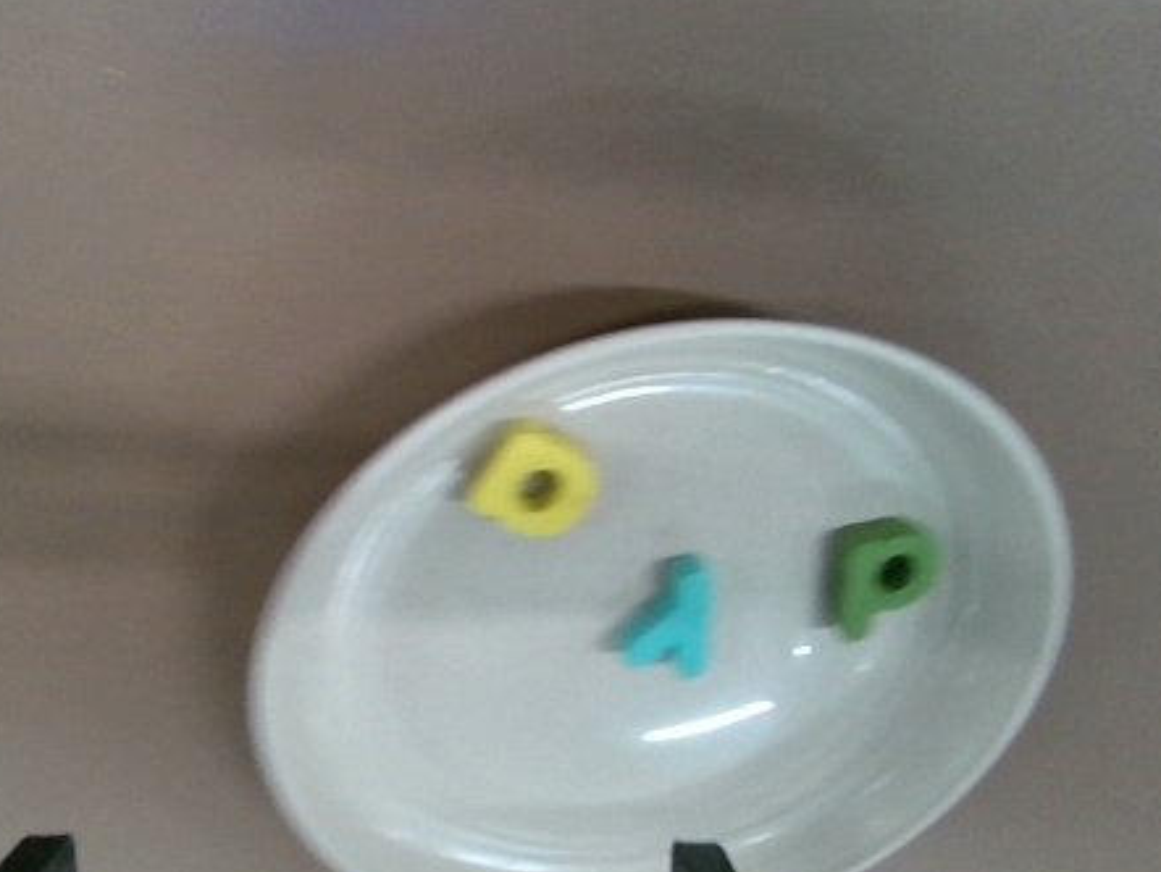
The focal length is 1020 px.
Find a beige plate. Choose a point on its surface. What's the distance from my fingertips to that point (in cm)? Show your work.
Where the fingertips would meet: at (383, 865), depth ≈ 16.4 cm
Beige plate: at (471, 752), depth ≈ 28.0 cm
Ahead = object depth - fingertip depth = 28.0 - 16.4 = 11.6 cm
Right of the fingertips ≈ 1.7 cm
Down from the fingertips ≈ 1.1 cm
Distance = √(ahead² + right² + down²) = √(11.6² + 1.7² + 1.1²) = 11.8 cm
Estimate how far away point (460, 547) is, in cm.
24.4
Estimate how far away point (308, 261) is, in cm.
20.9
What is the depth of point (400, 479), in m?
0.219
